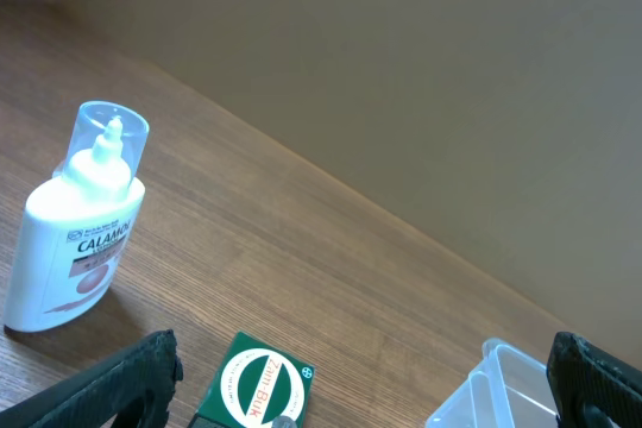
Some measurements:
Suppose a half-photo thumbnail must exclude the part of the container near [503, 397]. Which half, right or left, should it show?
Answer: Left.
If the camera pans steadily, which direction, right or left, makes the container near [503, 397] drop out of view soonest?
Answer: Left.
